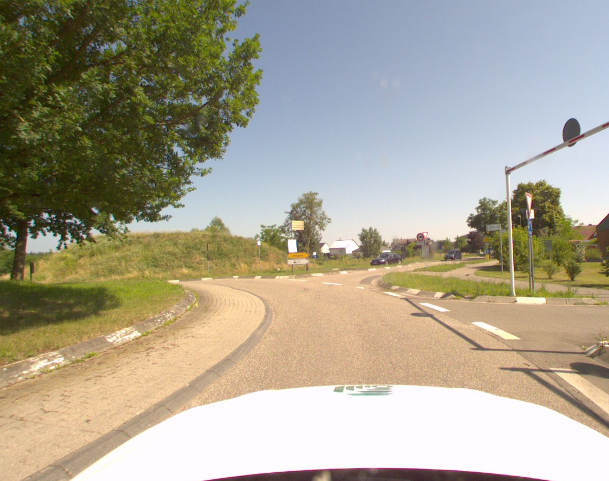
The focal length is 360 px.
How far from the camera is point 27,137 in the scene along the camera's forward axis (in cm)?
468

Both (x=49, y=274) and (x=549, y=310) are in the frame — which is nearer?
(x=549, y=310)

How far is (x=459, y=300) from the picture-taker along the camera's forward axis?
34.1ft

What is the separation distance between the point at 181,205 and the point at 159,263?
85.8 feet

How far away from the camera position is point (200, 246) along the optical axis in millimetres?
39523

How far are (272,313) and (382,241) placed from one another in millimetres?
53387

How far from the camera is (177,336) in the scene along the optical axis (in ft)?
21.7

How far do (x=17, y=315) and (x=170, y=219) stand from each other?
4075mm

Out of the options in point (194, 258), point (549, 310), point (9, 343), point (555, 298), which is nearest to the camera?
point (9, 343)

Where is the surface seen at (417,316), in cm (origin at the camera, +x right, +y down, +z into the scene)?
(260, 171, 800)

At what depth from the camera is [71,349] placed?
5.39 m

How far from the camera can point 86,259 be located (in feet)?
127

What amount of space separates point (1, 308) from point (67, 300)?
193cm

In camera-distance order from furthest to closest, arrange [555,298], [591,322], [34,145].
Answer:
[555,298] > [591,322] > [34,145]

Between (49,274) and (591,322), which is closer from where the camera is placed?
(591,322)

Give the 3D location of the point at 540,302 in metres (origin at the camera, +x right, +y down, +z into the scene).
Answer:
(6.63, 1.71, 9.28)

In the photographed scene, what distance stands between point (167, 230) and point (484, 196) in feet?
135

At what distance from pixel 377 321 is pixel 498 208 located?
46.8m

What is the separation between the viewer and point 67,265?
123 feet

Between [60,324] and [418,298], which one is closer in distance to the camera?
[60,324]

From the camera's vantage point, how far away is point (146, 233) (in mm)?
42264

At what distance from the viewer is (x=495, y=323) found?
6.80 metres

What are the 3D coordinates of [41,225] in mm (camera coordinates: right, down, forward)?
(-11504, -640, 18271)
